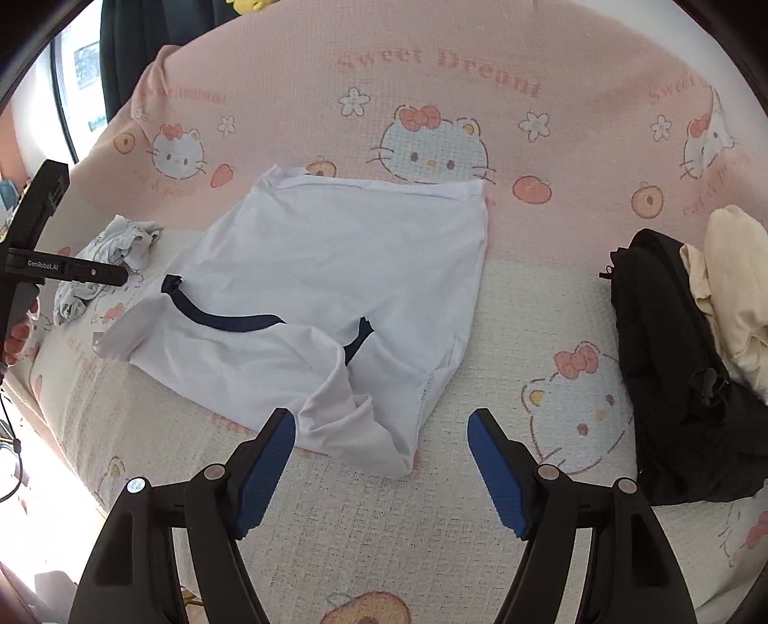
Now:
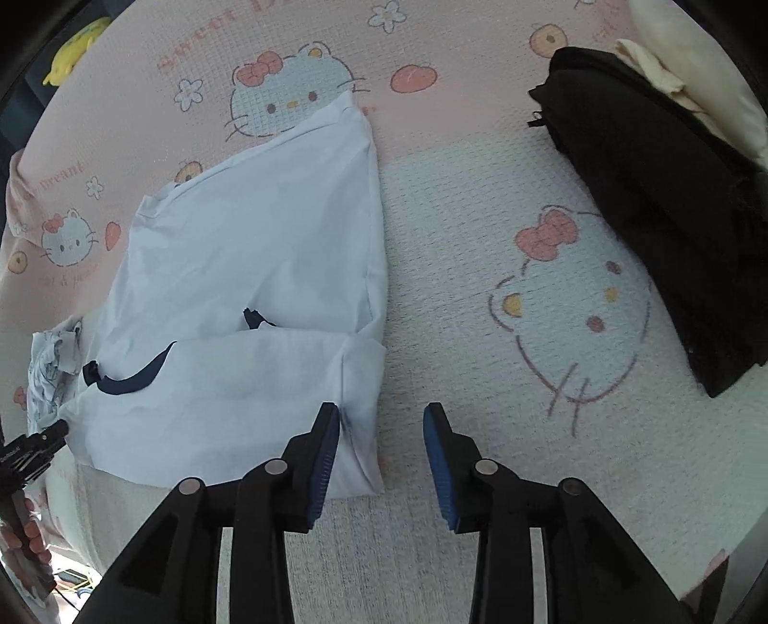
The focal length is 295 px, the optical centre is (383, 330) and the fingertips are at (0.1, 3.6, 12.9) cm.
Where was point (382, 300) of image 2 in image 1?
[460, 358]
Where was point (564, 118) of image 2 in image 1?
[624, 281]
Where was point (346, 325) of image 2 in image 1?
[431, 364]
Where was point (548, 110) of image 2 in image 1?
[617, 270]
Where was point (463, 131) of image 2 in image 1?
[552, 258]
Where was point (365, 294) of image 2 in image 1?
[450, 349]
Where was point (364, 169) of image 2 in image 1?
[474, 257]
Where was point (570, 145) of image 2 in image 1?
[621, 302]
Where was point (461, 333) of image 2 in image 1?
[498, 400]
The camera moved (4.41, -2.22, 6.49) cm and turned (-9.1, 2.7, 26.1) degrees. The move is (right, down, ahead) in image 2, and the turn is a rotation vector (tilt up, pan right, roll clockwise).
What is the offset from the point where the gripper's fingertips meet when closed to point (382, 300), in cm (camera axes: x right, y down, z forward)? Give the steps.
In image 1: (460, 358)
Lens distortion: small
Corrected for the turn = (460, 358) rotated by (9.1, -2.7, -26.1) degrees = (440, 279)
Shift in x = 440 − 382 = 58 px
Pixels from centre = 440 − 383 = 57 px
Depth = (focal length × move right − pixels from centre × move ahead) ÷ shift = (295 × 4.41 − 57 × 6.49) ÷ 58 = (1300.95 − 369.93) ÷ 58 = 931.02 ÷ 58 = 16.1 cm
Right of the camera = (x − centre x) × depth ÷ focal length = (382 − 383) × 16.1 ÷ 295 = -0.1 cm
Down from the camera = (y − centre y) × depth ÷ focal length = (300 − 330) × 16.1 ÷ 295 = -1.6 cm
From the fingertips = (right, down, depth) − fingertips = (-0.1, -1.6, 16.1) − (0.1, 3.6, 12.9) = (-0.2, -5.2, 3.2) cm
Would the fingertips close on that exact spot? no
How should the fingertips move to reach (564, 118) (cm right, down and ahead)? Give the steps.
In image 1: (624, 281)
Lens distortion: too large to triangulate
Depth ≈ 13.6 cm
Right of the camera ≈ 12.6 cm
Down from the camera ≈ -14.8 cm
From the fingertips = (right, down, depth) − fingertips = (12.6, -14.8, 13.6) − (0.1, 3.6, 12.9) = (12.5, -18.4, 0.7) cm
Would the fingertips close on that exact spot? no
